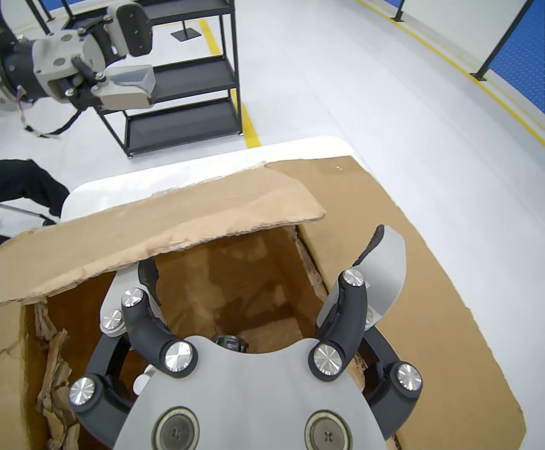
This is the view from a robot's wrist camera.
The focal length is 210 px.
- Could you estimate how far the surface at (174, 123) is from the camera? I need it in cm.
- 137.1 centimeters.
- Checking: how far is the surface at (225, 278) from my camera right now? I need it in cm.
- 30.5 centimeters.
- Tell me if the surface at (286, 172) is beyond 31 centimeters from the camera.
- No.
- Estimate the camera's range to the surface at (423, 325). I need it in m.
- 0.150 meters.
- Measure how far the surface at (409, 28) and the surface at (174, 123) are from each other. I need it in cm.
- 313.7 centimeters.
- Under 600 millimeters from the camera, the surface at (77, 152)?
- No.
